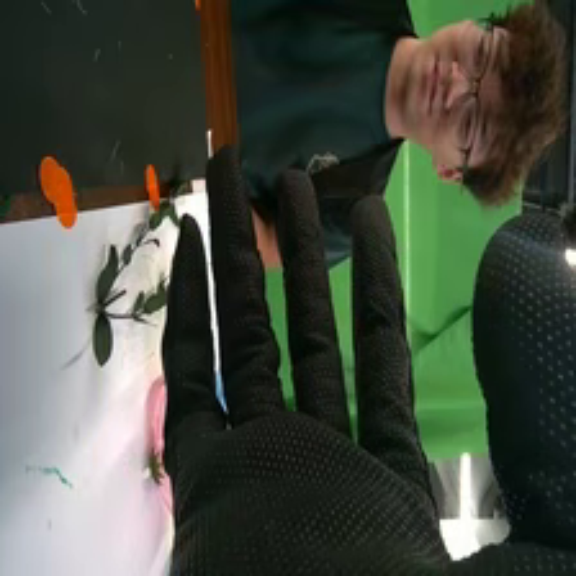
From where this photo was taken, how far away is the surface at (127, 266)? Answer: 19.7 centimetres
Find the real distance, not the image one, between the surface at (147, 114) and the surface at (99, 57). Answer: 4.7 centimetres
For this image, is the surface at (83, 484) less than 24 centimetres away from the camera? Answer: Yep
